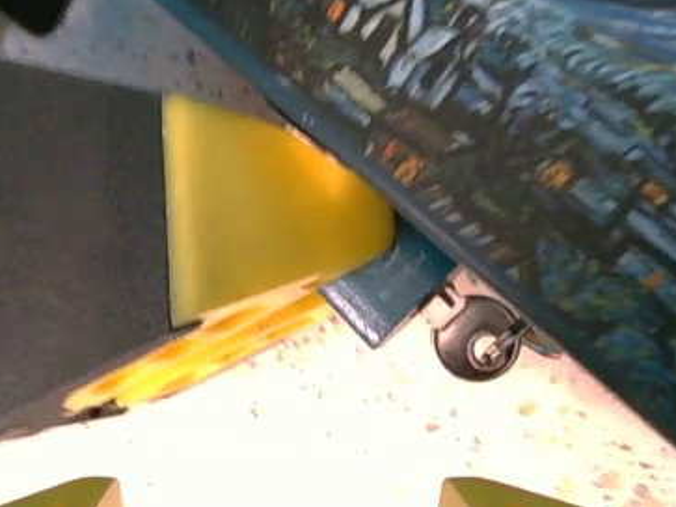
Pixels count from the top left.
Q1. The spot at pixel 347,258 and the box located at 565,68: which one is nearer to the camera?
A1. Should be the box located at 565,68.

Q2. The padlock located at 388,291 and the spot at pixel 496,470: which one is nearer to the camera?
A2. Should be the padlock located at 388,291.

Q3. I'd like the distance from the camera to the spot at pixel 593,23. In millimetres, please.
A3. Estimated at 83mm.

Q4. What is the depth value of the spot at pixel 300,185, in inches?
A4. 4.5in, roughly.

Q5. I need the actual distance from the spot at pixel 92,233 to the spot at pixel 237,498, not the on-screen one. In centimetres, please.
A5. Approximately 10.2cm.

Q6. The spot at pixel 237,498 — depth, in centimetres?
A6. Looks like 18.5cm.

